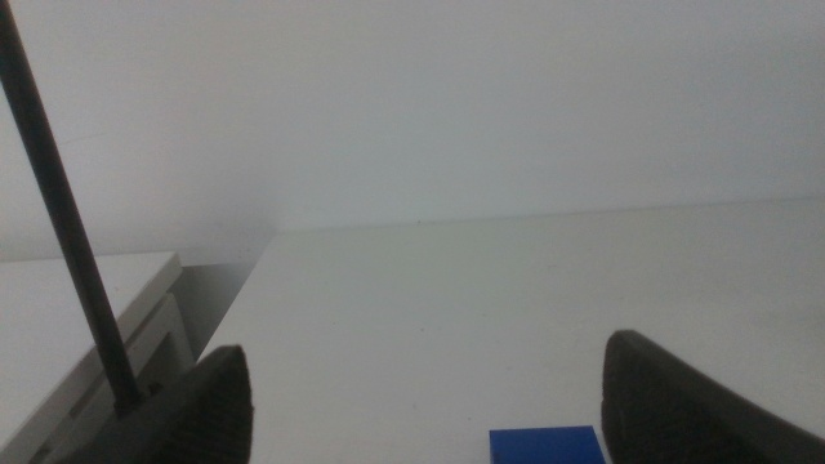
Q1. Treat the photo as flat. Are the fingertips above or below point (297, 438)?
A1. above

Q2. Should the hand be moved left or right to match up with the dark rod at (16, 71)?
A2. left

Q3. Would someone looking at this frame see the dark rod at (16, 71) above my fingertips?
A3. yes

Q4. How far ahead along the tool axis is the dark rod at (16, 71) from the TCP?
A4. 272 mm

